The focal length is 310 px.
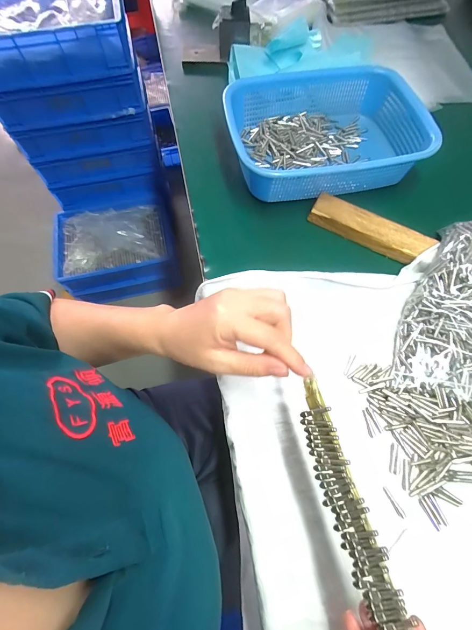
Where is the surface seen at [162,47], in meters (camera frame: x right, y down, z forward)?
(-0.143, -0.517, 0.595)

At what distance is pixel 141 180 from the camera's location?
1124 mm

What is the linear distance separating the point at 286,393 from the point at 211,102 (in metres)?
0.514

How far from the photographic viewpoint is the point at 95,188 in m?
1.101

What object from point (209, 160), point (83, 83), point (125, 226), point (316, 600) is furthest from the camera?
point (125, 226)

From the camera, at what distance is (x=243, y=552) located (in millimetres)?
374

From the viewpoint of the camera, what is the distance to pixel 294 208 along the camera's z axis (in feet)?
1.507

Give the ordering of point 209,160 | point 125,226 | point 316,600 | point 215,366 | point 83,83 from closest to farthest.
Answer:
point 215,366 → point 316,600 → point 209,160 → point 83,83 → point 125,226

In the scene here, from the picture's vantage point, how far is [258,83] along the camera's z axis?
0.467 meters

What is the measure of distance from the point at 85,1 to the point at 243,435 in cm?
106.9

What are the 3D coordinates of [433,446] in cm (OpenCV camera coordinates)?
(21.0, 13.9, 32.6)

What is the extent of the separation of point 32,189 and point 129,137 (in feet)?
2.754

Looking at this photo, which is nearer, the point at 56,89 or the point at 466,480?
the point at 466,480

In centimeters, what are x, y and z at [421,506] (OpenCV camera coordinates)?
(18.6, 19.1, 30.8)

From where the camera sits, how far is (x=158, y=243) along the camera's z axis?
110.5 centimetres

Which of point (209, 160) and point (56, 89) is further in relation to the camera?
point (56, 89)

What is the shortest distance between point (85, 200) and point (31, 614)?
123.9cm

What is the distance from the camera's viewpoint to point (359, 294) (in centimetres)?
40.3

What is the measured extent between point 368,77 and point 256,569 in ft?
2.192

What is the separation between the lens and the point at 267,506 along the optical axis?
31.0 centimetres

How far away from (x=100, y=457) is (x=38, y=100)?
100.6cm

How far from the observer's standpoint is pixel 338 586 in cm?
28.1

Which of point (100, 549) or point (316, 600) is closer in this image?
point (100, 549)
